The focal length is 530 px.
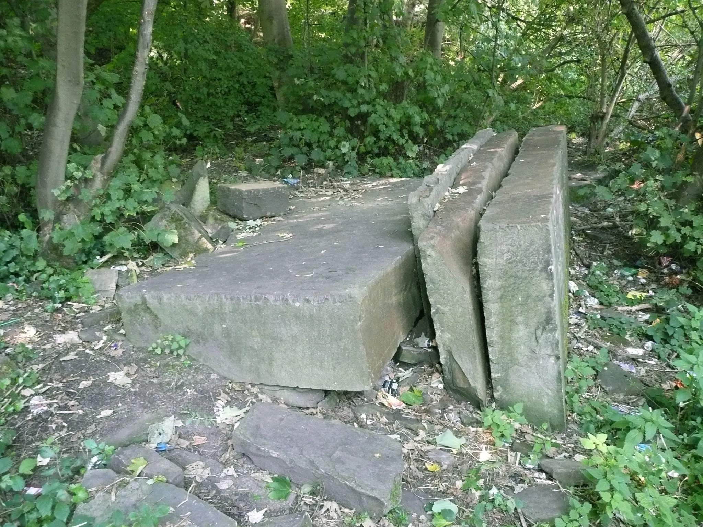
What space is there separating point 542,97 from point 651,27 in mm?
1779

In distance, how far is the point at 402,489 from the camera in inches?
94.0

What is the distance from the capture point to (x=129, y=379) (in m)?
2.81

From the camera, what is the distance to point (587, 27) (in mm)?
7355

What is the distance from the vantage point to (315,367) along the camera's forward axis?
106 inches

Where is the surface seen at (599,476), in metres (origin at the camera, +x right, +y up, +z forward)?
(1.06, -0.91, 2.24)

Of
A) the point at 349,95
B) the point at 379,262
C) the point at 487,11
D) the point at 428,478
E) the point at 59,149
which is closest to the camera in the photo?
the point at 428,478

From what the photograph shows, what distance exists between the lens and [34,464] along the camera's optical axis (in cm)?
215

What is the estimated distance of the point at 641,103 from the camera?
753cm

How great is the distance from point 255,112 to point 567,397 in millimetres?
6020

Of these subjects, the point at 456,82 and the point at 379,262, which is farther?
the point at 456,82

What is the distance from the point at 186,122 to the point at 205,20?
3988 millimetres

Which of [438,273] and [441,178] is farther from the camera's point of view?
[441,178]

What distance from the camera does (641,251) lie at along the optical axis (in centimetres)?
466

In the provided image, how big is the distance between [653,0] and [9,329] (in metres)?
7.99

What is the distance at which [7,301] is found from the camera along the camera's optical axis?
3.45 m

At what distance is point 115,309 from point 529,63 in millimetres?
6099

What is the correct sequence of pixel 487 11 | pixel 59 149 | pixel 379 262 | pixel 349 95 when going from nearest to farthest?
1. pixel 379 262
2. pixel 59 149
3. pixel 349 95
4. pixel 487 11

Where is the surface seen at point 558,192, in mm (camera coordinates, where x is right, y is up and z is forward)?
(1299, 447, 3299)

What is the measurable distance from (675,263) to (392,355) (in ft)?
9.60

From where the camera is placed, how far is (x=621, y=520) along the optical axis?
2.33 m

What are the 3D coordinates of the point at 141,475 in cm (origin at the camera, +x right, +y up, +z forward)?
(-87, -87, 217)
